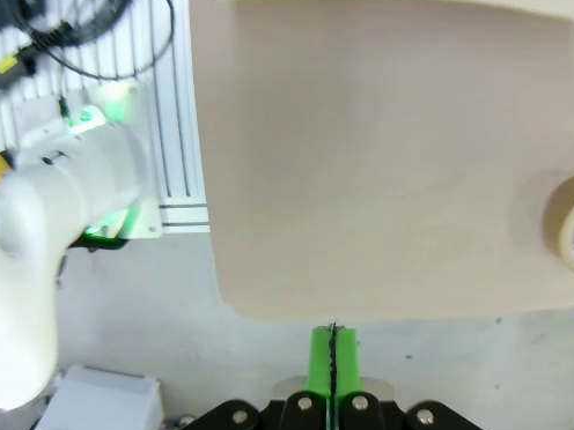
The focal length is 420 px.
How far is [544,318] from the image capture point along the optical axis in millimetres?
1542

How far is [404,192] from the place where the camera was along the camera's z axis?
17.55 inches

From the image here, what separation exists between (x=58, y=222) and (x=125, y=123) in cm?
23.0

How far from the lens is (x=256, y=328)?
1.63 m

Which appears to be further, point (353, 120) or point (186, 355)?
point (186, 355)

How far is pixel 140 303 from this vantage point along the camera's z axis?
63.95 inches

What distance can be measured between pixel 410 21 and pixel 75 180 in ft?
1.29

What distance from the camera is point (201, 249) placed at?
4.966 feet

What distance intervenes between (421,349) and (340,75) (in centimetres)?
150.1

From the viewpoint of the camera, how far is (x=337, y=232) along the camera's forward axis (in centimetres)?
46.9

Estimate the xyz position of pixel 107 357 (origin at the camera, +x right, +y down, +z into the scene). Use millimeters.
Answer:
(-844, 648, 1761)

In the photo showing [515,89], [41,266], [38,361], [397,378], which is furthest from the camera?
[397,378]

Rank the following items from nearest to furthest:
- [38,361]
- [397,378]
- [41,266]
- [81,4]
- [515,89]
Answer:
[38,361], [41,266], [515,89], [81,4], [397,378]

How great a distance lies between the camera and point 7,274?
11.96 inches

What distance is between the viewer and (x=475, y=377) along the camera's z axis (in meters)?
1.68

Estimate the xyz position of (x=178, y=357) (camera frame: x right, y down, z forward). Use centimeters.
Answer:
(-47.6, 61.3, 172.3)

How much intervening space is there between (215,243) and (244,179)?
8.5 centimetres

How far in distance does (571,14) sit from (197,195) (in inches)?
20.55

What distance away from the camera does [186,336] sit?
167.3 centimetres

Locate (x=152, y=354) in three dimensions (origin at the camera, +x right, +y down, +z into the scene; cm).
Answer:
(-60.1, 60.5, 172.7)

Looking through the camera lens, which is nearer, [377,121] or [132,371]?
[377,121]

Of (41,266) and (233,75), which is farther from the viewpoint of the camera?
(233,75)

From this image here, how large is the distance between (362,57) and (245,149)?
0.501 feet
